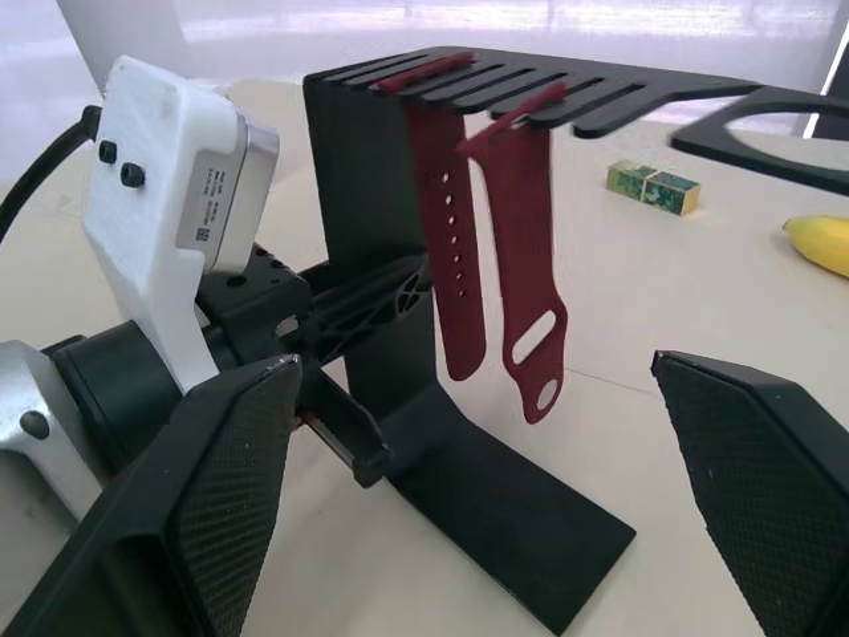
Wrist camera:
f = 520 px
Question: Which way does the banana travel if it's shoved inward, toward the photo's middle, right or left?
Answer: left

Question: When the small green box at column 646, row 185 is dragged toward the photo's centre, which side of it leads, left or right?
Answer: left

